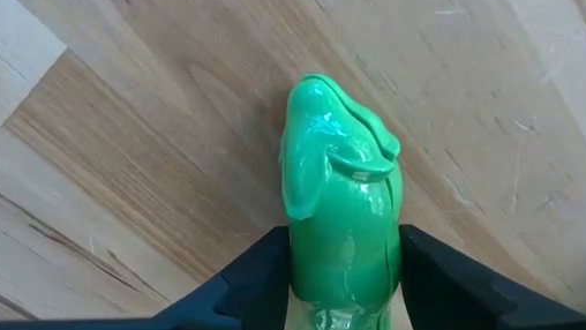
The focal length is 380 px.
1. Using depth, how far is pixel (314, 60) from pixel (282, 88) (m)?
roughly 0.011 m
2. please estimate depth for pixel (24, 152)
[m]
roughly 0.111 m
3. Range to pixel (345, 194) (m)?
roughly 0.085 m
